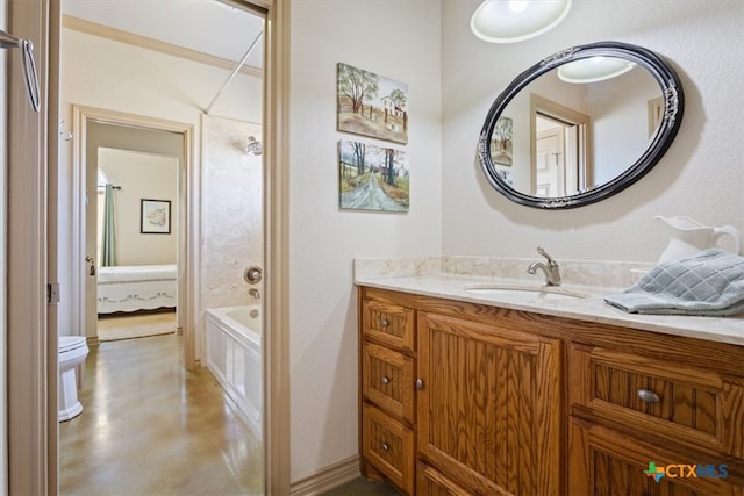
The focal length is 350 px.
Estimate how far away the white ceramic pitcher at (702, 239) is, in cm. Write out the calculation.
Edges: (660, 253), (741, 247)
Actual size ~ 26.2 cm
Size in the image = sqrt((741 - 660)**2 + (253 - 247)**2) = 81 px
Depth = focal length * actual size / size in the image = 350 * 26.2 / 81 = 113.2 cm
